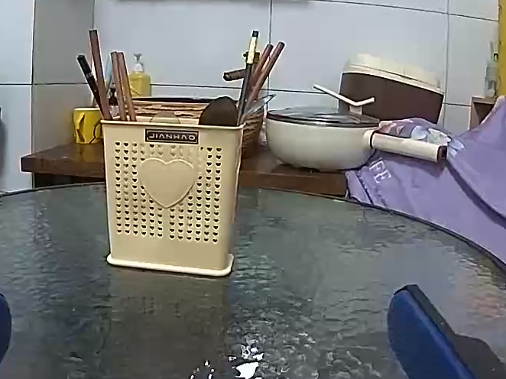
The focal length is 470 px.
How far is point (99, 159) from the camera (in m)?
1.15
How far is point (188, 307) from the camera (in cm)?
40.8
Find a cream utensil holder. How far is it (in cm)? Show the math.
Location: (170, 178)
Edge pixels: (107, 191), (236, 201)
Size in pixels = sqrt((236 - 107)**2 + (201 - 191)**2) = 129 px
True size ~ 13.2 cm
Depth = focal length * true size / size in pixels = 470 * 13.2 / 129 = 48.1 cm
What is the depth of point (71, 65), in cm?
139.2
